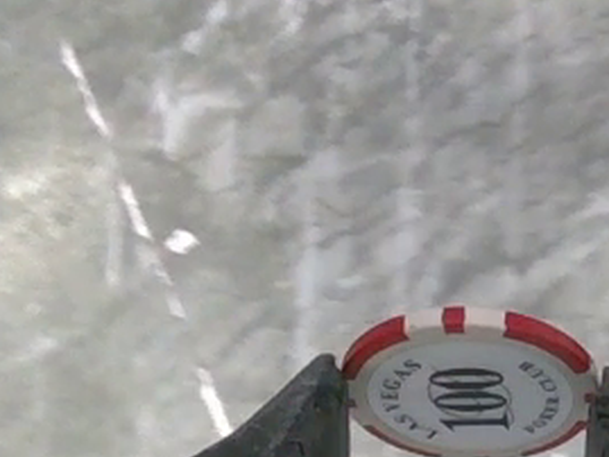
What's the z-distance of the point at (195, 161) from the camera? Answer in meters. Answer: Maybe 0.292 meters.
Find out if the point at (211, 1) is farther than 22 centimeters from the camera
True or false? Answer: True.
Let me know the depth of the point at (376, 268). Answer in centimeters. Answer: About 29.9 centimeters.
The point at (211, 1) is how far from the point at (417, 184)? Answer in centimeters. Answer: Around 7.9 centimeters, point to point.
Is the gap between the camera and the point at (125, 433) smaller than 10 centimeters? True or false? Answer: False.
